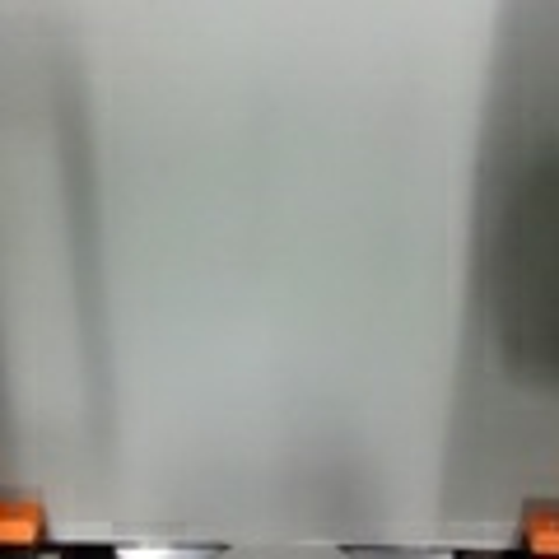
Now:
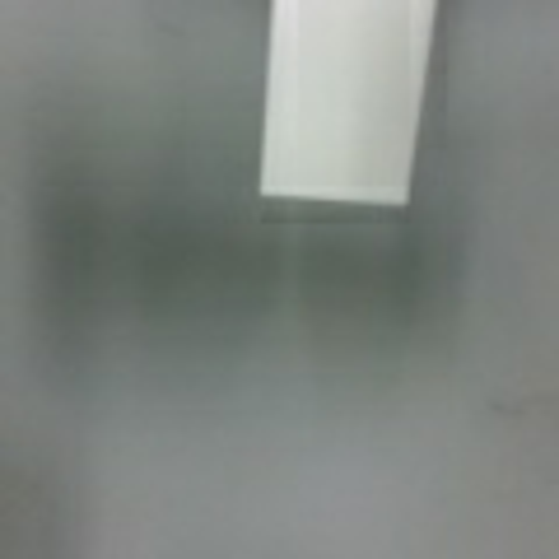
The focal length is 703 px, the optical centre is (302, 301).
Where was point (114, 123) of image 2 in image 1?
out of view
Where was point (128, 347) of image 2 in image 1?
out of view
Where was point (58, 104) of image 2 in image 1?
out of view
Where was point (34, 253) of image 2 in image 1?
out of view
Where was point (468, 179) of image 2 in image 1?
out of view
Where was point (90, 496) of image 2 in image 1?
[75, 34]
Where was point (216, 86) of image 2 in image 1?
out of view
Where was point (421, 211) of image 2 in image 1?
out of view
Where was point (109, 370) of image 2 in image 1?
out of view
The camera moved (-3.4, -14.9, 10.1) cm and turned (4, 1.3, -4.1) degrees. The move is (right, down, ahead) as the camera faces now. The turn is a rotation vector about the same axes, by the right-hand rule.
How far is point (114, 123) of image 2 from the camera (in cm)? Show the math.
In image 1: out of view, so can't triangulate
Depth: about 16.7 cm
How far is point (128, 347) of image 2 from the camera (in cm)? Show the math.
In image 1: out of view, so can't triangulate
Depth: about 18.3 cm
